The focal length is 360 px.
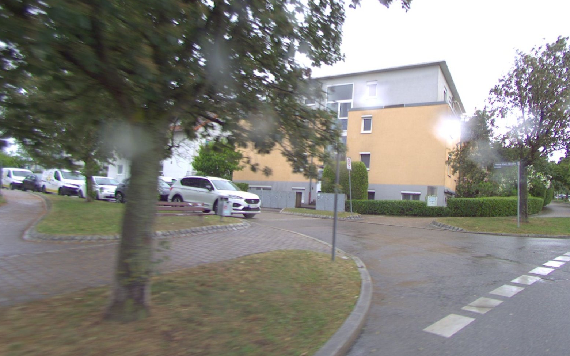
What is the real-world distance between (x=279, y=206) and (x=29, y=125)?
68.5 feet

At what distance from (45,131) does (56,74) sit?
1.08m

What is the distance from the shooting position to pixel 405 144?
25369mm

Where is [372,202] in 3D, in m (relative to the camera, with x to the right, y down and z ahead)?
(5.32, 1.41, 21.52)

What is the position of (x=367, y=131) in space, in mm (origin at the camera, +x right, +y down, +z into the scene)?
(6195, -3379, 27045)

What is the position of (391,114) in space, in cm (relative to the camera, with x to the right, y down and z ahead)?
(781, -442, 2608)

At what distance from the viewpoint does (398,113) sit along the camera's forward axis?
84.7 ft

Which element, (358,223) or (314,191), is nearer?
(358,223)

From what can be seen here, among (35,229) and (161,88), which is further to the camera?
(35,229)

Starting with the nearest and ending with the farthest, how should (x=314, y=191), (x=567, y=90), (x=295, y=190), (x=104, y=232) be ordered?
(x=104, y=232), (x=567, y=90), (x=295, y=190), (x=314, y=191)

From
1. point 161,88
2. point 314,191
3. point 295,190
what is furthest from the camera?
point 314,191

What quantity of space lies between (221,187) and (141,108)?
11340 mm

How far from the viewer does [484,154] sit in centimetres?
1548

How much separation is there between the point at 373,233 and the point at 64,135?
9.11m

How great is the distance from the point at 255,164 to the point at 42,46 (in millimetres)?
3272

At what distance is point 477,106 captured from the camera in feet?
55.5

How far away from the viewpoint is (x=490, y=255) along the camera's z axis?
26.4ft

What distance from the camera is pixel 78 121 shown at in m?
4.88

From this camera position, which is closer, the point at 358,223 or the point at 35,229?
the point at 35,229

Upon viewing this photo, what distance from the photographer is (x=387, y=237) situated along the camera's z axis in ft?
34.6

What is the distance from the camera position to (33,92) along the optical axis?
149 inches

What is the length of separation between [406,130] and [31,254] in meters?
23.2

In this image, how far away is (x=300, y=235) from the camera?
401 inches
